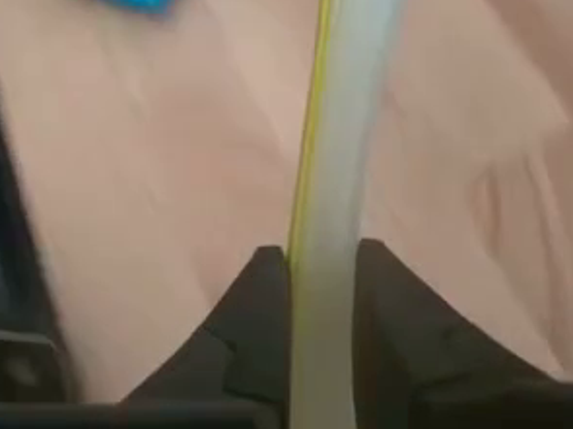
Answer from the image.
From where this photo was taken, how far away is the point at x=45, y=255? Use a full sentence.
The picture puts the point at x=45, y=255 at a depth of 24.5 centimetres.
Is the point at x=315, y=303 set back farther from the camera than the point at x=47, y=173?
No
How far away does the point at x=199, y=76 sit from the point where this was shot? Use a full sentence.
The camera sees the point at x=199, y=76 at a depth of 25.2 centimetres.
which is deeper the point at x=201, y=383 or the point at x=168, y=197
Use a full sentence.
Of the point at x=201, y=383 and the point at x=168, y=197, the more distant from the viewpoint is the point at x=168, y=197.
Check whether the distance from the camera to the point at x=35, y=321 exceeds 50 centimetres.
No
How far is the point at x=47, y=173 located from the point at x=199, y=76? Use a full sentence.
A straight line from the point at x=47, y=173 to the point at x=199, y=76 would be 7.5 centimetres long.
